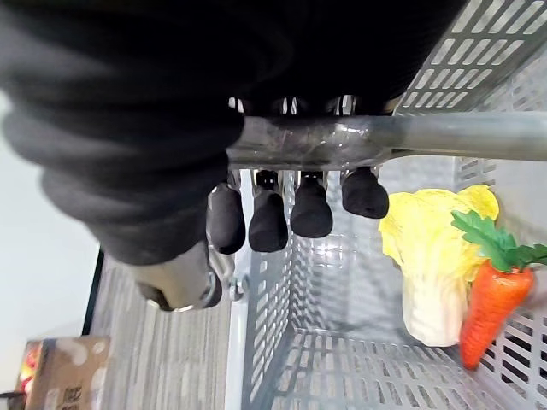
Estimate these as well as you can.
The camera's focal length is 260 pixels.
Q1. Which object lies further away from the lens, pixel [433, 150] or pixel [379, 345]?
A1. pixel [379, 345]

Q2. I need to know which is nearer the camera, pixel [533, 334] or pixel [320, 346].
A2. pixel [533, 334]

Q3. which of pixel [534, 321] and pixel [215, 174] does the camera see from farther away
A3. pixel [534, 321]

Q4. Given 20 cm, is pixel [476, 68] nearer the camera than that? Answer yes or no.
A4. no

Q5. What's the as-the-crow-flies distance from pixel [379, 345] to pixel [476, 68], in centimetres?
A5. around 31.5 cm

